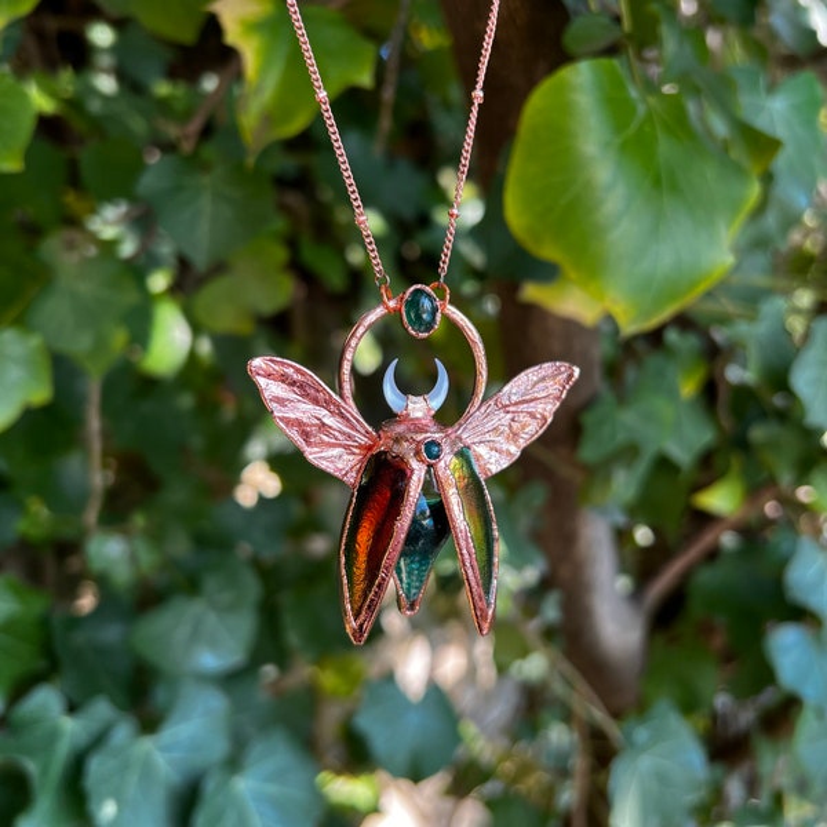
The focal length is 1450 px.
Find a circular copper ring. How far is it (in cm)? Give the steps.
Location: (386, 312)
Opposite edges: (342, 349), (484, 356)
Size in the image = sqrt((484 - 342)**2 + (356 - 349)**2) = 142 px
Real size ~ 3.0 cm
Distance = focal length * real size / size in the image = 1450 * 3.0 / 142 = 30.6 cm
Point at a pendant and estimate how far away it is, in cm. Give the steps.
Location: (411, 461)
Opposite edges: (408, 290), (416, 609)
Size in the image = sqrt((416 - 408)**2 + (609 - 290)**2) = 319 px
Real size ~ 6.6 cm
Distance = focal length * real size / size in the image = 1450 * 6.6 / 319 = 30.0 cm
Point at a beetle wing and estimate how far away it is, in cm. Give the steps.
Location: (375, 536)
Opposite edges: (353, 641), (394, 456)
Size in the image = sqrt((394 - 353)**2 + (641 - 456)**2) = 189 px
Real size ~ 3.9 cm
Distance = focal length * real size / size in the image = 1450 * 3.9 / 189 = 29.9 cm
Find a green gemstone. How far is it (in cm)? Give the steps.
Location: (421, 549)
Opposite edges: (403, 609), (436, 498)
Size in the image = sqrt((436 - 403)**2 + (609 - 498)**2) = 116 px
Real size ~ 2.4 cm
Distance = focal length * real size / size in the image = 1450 * 2.4 / 116 = 30.0 cm
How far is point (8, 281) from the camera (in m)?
0.39
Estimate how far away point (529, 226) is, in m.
0.33
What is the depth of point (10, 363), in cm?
36.7
